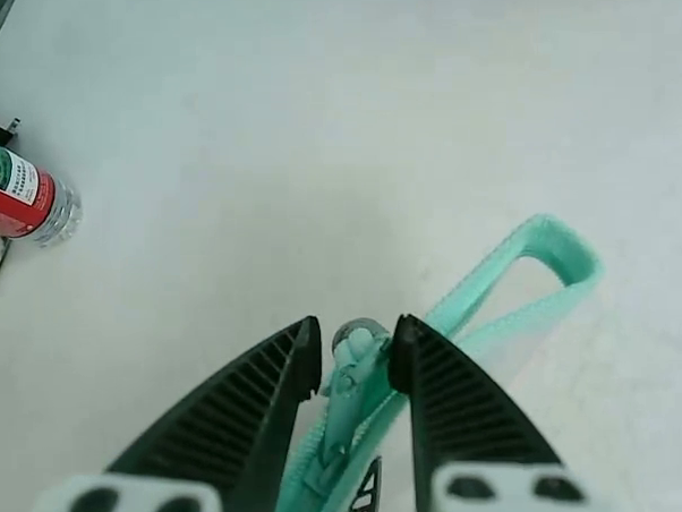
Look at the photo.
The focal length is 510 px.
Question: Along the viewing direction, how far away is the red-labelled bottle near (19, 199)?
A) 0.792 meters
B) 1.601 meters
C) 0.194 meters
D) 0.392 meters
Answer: D

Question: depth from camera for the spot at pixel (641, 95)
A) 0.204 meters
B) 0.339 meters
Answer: B

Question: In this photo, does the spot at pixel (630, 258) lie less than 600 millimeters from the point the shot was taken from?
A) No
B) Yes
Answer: B

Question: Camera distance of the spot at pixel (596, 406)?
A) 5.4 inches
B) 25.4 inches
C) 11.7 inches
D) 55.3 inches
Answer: C

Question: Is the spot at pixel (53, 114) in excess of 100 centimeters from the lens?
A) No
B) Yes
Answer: A

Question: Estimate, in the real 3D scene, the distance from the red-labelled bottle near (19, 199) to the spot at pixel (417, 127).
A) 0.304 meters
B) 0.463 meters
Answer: A

